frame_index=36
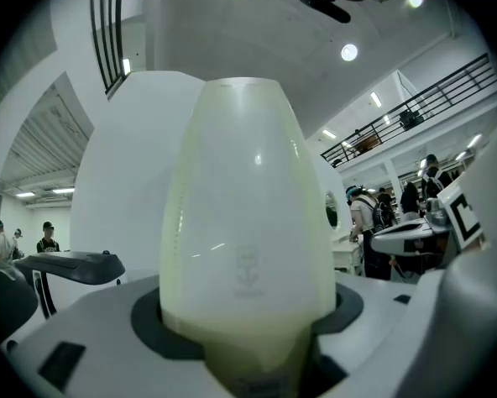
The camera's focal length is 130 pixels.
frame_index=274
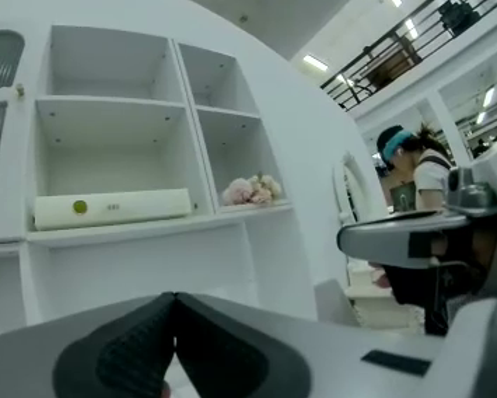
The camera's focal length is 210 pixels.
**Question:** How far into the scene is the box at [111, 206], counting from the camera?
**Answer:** 34 cm.

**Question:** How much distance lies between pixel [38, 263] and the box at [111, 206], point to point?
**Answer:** 20 cm.

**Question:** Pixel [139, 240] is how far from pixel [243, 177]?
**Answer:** 44 cm.

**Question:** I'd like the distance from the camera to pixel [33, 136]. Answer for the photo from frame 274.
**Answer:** 28 cm.

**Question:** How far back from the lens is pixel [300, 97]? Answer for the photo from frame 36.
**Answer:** 362 cm.

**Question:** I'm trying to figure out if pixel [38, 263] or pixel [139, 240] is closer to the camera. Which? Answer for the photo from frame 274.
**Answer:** Pixel [38, 263].

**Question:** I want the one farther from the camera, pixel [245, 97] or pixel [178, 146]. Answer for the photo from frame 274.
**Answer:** Pixel [245, 97].

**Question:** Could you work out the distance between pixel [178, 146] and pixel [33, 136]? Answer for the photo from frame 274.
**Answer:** 38 cm.

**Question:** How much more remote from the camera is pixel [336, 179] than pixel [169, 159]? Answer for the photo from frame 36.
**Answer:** 116 cm.

